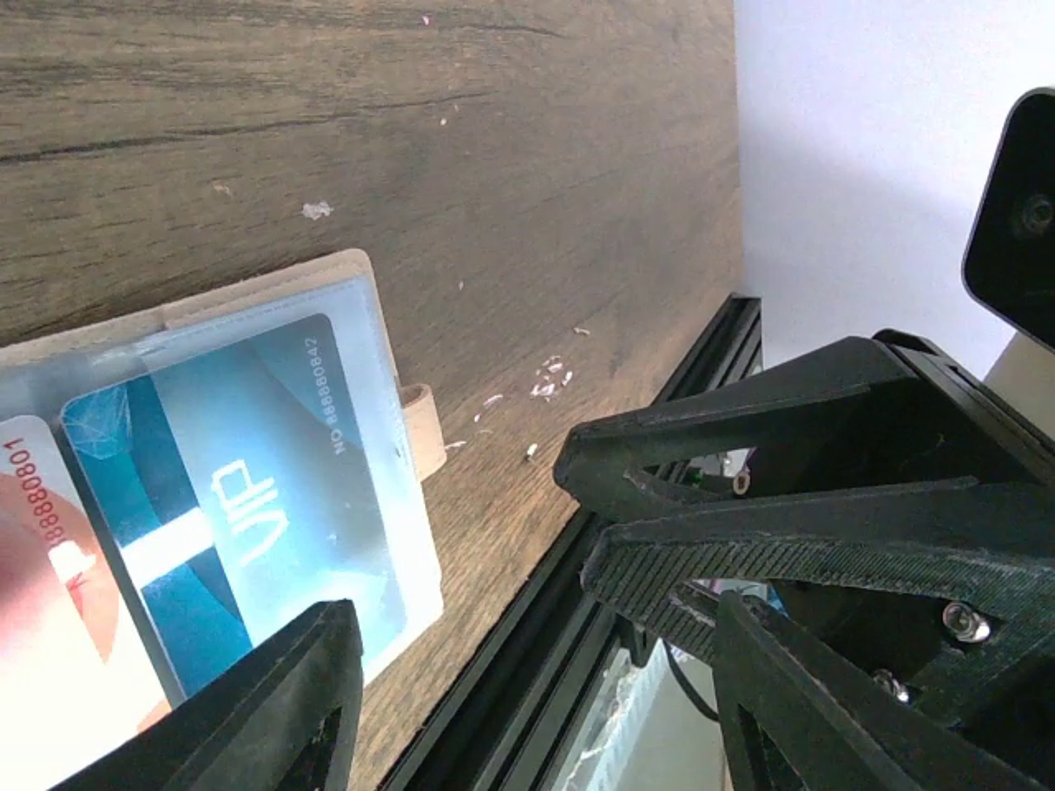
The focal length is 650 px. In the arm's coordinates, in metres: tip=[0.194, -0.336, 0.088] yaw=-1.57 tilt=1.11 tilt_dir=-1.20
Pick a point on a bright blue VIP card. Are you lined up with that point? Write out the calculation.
Bright blue VIP card: at (225, 465)
Going straight down, the gripper lands at: (232, 563)
Offset right in the image ≈ -0.001 m
Offset up in the image ≈ 0.020 m
Image right, in the arm's axes = (cos(yaw), sin(yaw)) = (cos(-1.57), sin(-1.57)) = (0.001, -1.000)
Image up, in the arm's axes = (-sin(yaw), cos(yaw)) = (1.000, 0.001)
Move = offset right × image right + offset up × image up = -0.001 × (0.001, -1.000) + 0.020 × (1.000, 0.001) = (0.020, 0.001) m
Goal = tip + move = (0.194, -0.336) + (0.020, 0.001) = (0.214, -0.335) m
Distance to move = √(0.020² + 0.001²) = 0.02002 m
Lined up (within 0.02 m)? 0.02002 ≥ 0.02, so no
